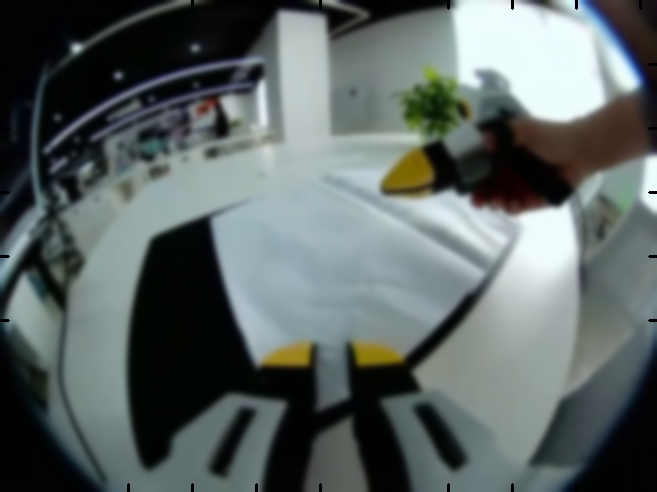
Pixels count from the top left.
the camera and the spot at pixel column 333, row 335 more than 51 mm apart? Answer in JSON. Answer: {"answer": true}
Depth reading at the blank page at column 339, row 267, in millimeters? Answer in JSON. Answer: {"answer_mm": 179}
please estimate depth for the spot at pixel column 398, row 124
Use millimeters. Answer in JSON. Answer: {"answer_mm": 2509}
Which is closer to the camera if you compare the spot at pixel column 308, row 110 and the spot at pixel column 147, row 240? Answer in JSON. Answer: {"answer": "spot at pixel column 147, row 240"}
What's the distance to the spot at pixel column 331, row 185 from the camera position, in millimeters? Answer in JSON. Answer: {"answer_mm": 325}
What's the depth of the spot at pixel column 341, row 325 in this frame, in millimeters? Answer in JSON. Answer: {"answer_mm": 133}
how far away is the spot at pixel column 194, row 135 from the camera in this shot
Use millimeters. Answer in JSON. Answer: {"answer_mm": 3362}
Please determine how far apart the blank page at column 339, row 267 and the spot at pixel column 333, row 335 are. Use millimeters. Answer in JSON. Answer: {"answer_mm": 65}
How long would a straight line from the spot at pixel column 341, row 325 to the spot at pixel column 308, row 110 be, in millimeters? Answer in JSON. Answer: {"answer_mm": 2996}
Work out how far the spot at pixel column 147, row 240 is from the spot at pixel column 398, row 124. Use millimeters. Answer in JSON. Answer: {"answer_mm": 3039}
